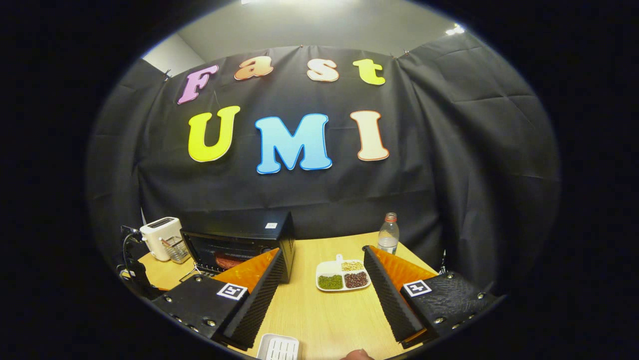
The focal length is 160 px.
Operator: For my depth test, please say which of pixel (454, 177) and the food at (227, 261) is the farther object.
Robot: pixel (454, 177)
Operator: In this picture, how far from the camera is the oven at (272, 235)? In centimeters, please. Round it.
Robot: 35
Operator: distance from camera to pixel (273, 279)? In centimeters, please. Round it.
Robot: 10
Operator: From the camera, how far is pixel (208, 104)? In centimeters, please. Round it.
Robot: 61
Operator: Give me the depth of pixel (258, 158). In centimeters, please. Round it.
Robot: 66
Operator: How far from the camera would you say pixel (370, 128) is? In centimeters, please. Round it.
Robot: 71
Operator: Estimate how far from the lens pixel (454, 156) is. In centimeters, please. Round it.
Robot: 60
Operator: How far is the oven at (272, 235) away from the food at (227, 261)? In centimeters, please. Round it.
Robot: 19
